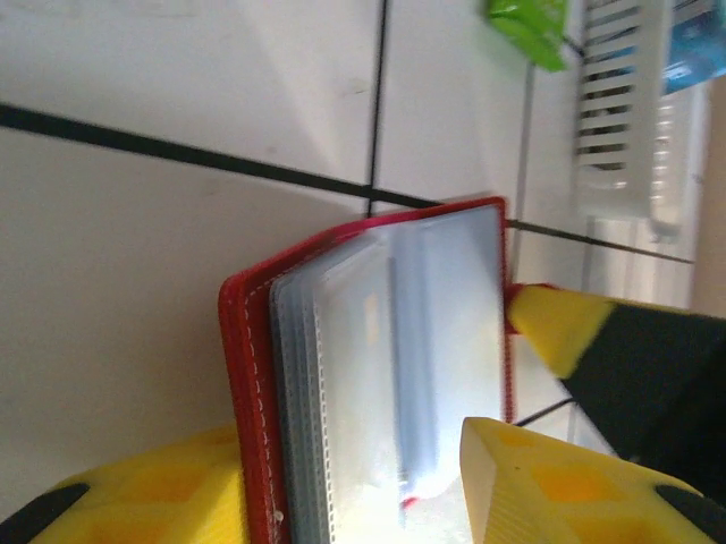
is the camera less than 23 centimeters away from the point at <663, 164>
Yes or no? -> no
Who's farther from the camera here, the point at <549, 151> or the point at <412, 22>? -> the point at <549, 151>
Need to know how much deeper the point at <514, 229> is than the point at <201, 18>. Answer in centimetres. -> 11.0 centimeters
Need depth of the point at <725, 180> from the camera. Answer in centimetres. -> 56.4 centimeters
